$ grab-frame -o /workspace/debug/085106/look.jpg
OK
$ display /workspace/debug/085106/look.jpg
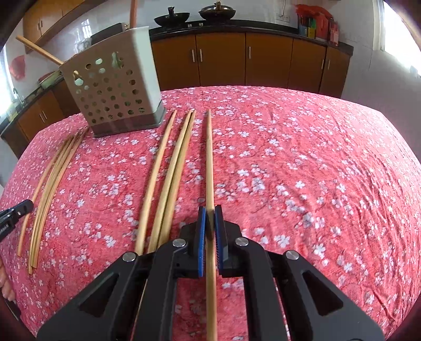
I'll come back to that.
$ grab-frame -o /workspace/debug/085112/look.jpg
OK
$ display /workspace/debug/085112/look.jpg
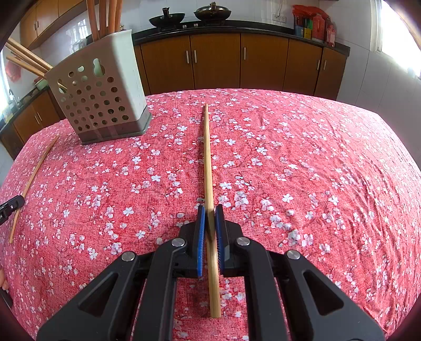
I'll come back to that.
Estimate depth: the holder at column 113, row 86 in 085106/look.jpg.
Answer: 16.3 centimetres.
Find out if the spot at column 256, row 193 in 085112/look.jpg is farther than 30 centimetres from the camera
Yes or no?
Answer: No.
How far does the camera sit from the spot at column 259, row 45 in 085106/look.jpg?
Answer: 95.8 centimetres.
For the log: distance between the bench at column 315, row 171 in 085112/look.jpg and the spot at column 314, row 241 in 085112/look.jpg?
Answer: 8.4 centimetres.
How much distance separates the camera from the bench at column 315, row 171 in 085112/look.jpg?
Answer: 15.6 centimetres.
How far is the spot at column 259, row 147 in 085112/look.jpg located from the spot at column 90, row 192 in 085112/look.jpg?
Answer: 20.6 centimetres.
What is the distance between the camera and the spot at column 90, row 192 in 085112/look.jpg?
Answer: 14.9 centimetres.
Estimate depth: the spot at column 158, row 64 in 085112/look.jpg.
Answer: 102.3 centimetres.
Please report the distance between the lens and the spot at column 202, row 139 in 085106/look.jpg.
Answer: 19.5 centimetres.
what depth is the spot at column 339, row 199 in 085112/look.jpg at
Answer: 12.9 centimetres.
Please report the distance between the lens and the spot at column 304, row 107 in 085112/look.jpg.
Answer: 25.6 centimetres.
